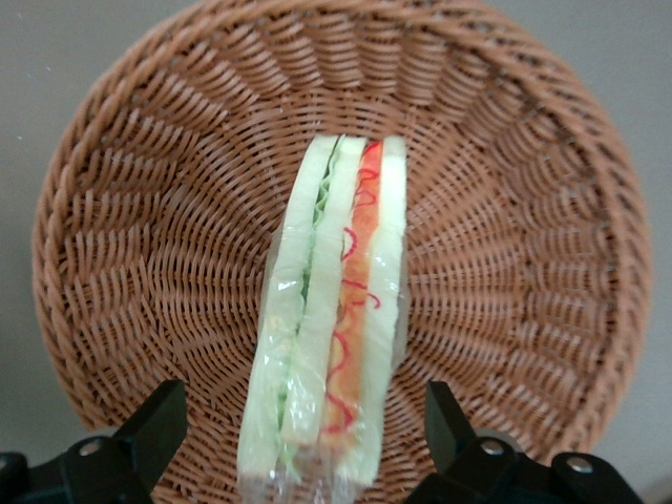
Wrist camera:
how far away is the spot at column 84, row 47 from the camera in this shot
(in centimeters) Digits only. 22.5
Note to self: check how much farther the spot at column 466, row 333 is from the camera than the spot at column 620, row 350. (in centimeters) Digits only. 5.0
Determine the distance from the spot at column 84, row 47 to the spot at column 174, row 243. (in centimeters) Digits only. 11.8
